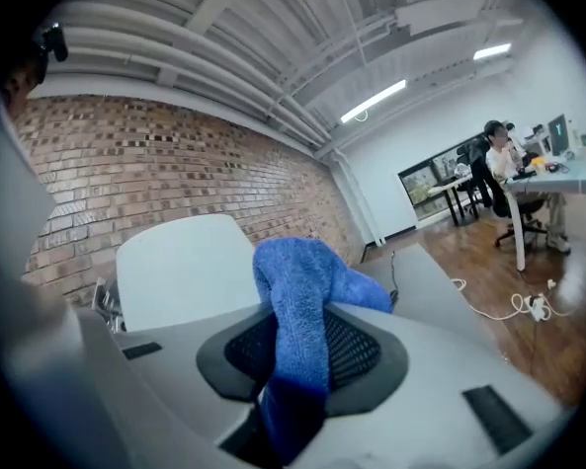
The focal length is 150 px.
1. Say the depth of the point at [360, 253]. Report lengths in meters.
2.92 m
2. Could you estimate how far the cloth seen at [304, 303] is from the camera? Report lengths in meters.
0.09 m
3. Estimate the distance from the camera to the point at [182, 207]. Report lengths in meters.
0.71 m
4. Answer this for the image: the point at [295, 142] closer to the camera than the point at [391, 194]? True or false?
true
